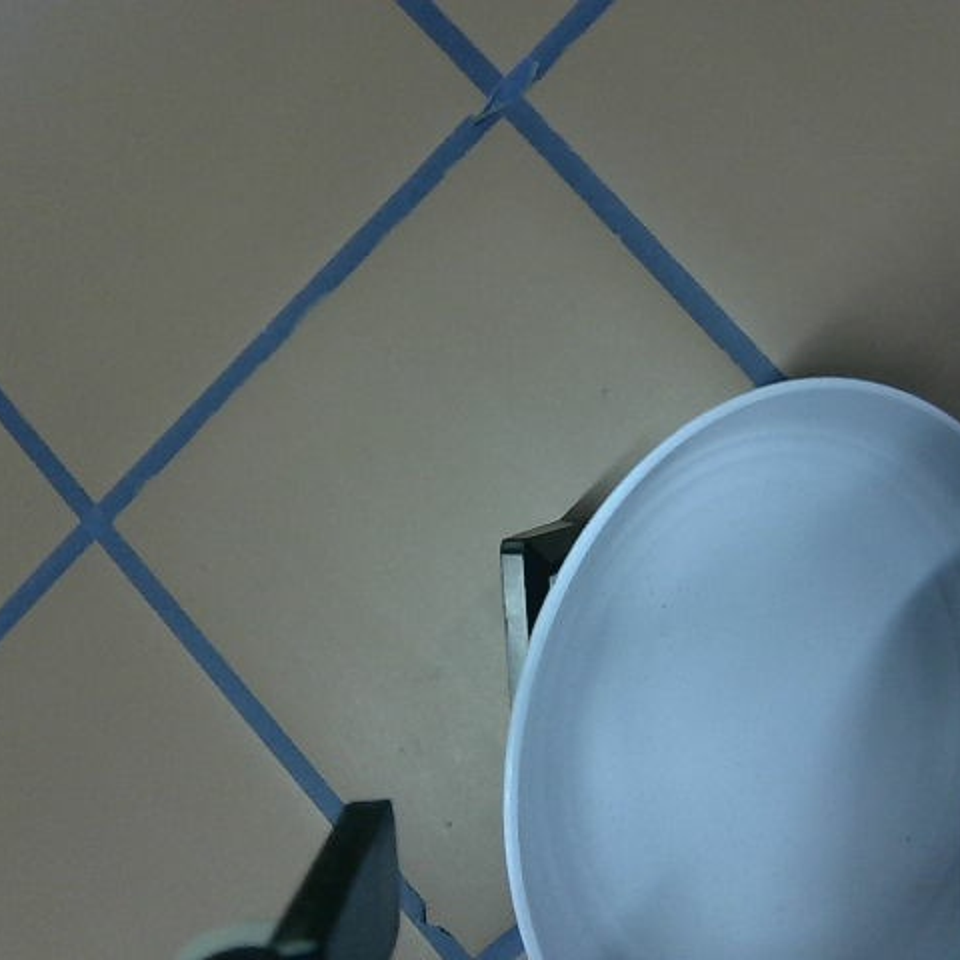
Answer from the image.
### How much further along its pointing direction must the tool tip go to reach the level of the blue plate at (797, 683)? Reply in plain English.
Looking down the gripper's axis, the fingertips are behind the blue plate at (797, 683) by 120 millimetres.

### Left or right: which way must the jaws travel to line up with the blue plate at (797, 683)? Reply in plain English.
To grasp the blue plate at (797, 683), the jaws have to slide right.

